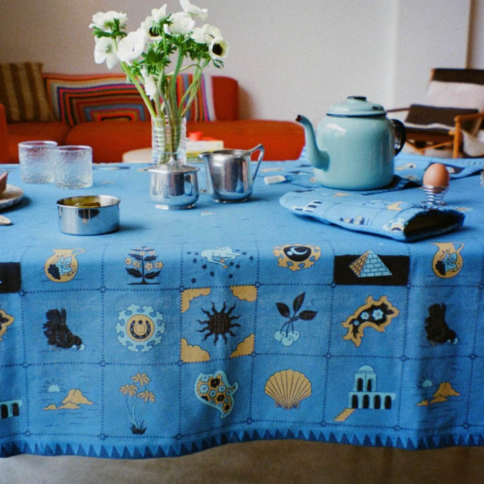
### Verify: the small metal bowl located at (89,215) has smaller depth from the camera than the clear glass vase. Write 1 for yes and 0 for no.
1

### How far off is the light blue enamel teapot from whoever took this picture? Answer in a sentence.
Looking through the camera, the light blue enamel teapot is about 1.8 m away.

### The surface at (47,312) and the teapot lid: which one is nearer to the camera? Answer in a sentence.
Of the surface at (47,312) and the teapot lid, the shallower in depth is the surface at (47,312).

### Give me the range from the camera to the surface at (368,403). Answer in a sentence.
Seen from the camera, the surface at (368,403) lies at a depth of 1.5 m.

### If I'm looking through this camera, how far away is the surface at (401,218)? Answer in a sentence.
The distance between the lens and the surface at (401,218) is 1.5 m.

